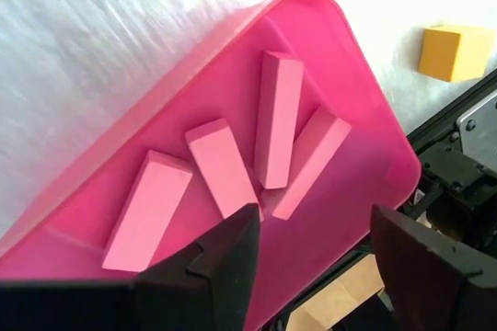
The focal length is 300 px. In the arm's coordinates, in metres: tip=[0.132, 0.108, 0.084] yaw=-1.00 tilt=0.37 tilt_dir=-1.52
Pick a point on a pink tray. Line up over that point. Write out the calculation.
Pink tray: pixel (362, 130)
Where the gripper would land: (270, 136)
Gap right in the image ≈ 0.058 m
Gap up in the image ≈ -0.003 m
Image right, in the arm's axes = (cos(yaw), sin(yaw)) = (cos(-1.00), sin(-1.00)) = (0.540, -0.841)
Image up, in the arm's axes = (-sin(yaw), cos(yaw)) = (0.841, 0.540)
Move = gap right * image right + gap up * image up = 0.058 * (0.540, -0.841) + (-0.003) * (0.841, 0.540) = (0.029, -0.050) m
Goal = tip + move = (0.132, 0.108) + (0.029, -0.050) = (0.161, 0.058) m
Length of the move = sqrt(0.029^2 + (-0.050)^2) = 0.058 m
Already lined up (within 0.02 m)? 0.058 >= 0.02, so no
